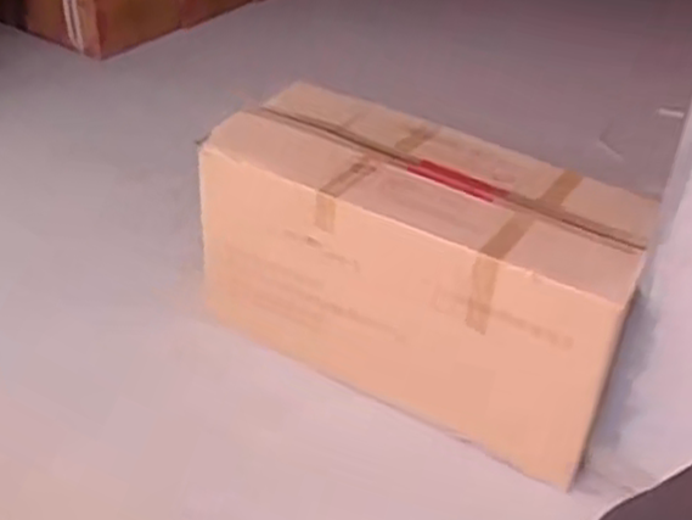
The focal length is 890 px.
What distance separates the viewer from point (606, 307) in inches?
60.09

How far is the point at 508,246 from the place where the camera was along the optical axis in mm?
1557

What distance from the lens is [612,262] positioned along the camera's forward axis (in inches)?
63.79

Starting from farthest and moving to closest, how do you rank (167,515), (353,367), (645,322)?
(353,367) → (167,515) → (645,322)

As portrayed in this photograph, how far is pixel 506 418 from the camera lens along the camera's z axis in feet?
5.681

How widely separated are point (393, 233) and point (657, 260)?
0.460 m

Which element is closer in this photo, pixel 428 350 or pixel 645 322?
pixel 645 322

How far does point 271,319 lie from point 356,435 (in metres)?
0.311

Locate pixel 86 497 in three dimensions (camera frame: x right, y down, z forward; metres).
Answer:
(-0.487, 0.446, 1.677)

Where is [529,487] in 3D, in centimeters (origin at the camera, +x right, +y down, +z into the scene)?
(36.5, 45.2, 176.8)

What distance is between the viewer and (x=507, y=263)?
5.068 feet

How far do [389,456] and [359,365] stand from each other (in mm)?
210

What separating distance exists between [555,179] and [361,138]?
1.290 feet

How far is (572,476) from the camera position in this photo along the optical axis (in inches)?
68.52

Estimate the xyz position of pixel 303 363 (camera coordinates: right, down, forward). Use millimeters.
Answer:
(-93, 227, 1957)

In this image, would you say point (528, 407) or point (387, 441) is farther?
point (387, 441)

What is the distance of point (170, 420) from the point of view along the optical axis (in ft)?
6.370

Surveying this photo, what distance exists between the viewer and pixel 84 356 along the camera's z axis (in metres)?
1.897

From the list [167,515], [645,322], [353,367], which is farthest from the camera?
[353,367]

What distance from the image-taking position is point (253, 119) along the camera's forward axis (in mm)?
1818

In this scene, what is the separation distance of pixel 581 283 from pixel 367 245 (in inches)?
15.66

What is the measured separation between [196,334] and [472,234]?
700mm

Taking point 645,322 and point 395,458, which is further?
point 395,458
